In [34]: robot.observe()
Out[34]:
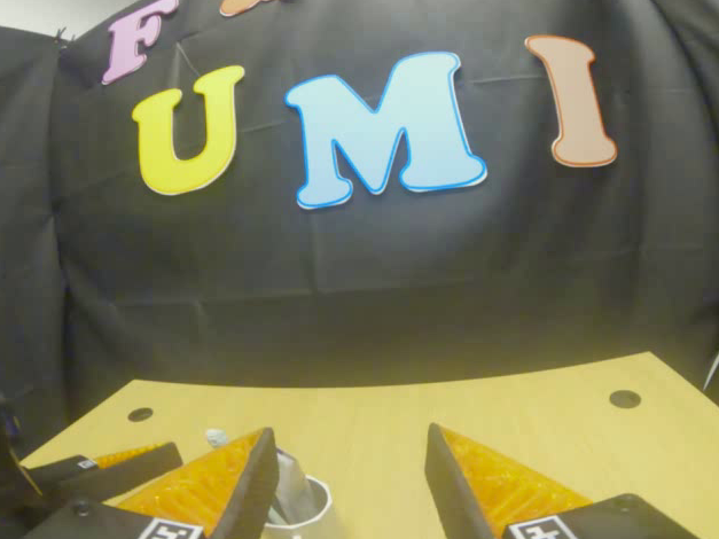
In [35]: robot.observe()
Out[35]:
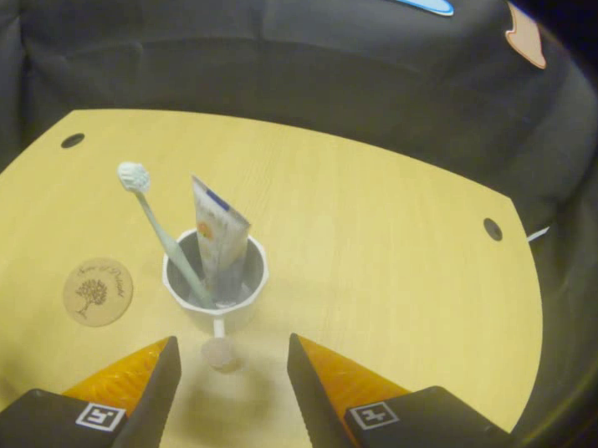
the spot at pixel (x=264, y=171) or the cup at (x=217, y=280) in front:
cup at (x=217, y=280)
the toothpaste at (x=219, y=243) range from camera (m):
0.151
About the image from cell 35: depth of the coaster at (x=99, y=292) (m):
0.224
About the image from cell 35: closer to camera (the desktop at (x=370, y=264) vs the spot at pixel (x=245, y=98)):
desktop at (x=370, y=264)
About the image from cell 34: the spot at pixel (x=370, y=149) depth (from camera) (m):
0.612
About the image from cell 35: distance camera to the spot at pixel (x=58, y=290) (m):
0.209
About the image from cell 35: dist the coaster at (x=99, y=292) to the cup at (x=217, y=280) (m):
0.162
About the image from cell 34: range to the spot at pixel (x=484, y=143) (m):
0.558
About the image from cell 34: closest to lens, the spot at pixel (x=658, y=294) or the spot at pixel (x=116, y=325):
spot at pixel (x=658, y=294)
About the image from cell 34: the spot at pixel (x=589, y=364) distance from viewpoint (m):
0.541
